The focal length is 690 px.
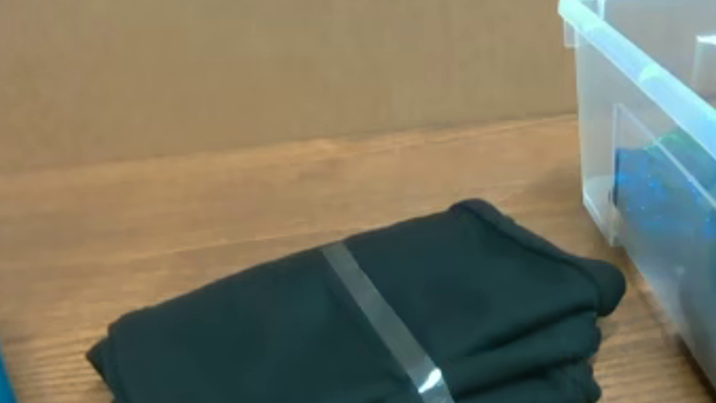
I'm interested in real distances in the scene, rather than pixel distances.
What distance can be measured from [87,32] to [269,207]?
0.23m

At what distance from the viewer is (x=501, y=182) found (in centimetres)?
51.4

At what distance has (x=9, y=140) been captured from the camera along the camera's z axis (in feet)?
2.12

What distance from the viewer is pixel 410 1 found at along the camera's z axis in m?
0.58

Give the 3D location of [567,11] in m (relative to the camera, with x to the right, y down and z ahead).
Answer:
(0.120, -0.108, 0.397)

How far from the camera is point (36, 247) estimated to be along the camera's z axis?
1.697 feet

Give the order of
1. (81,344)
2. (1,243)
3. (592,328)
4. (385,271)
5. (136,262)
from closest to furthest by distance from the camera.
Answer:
(592,328), (385,271), (81,344), (136,262), (1,243)

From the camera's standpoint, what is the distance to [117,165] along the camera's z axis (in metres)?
0.64

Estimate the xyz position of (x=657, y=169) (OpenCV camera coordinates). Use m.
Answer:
(0.142, -0.015, 0.320)

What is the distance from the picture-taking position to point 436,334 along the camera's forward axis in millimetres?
307

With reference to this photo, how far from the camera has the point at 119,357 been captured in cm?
31.8

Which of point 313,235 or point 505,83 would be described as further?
point 505,83

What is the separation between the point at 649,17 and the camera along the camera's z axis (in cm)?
42.0

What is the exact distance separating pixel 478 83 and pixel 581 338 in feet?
1.11

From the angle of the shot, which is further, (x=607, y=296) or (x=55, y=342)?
(x=55, y=342)

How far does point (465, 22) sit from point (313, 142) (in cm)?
16.6

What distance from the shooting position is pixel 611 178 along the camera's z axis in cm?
39.4

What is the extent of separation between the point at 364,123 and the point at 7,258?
1.007 ft

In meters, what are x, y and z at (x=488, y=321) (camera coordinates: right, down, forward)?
(0.060, 0.055, 0.310)

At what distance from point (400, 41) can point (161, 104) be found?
0.22 metres

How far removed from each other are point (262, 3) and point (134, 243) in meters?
0.22

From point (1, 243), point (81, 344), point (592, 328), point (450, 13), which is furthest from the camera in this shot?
point (450, 13)

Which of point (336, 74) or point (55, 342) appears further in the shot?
point (336, 74)
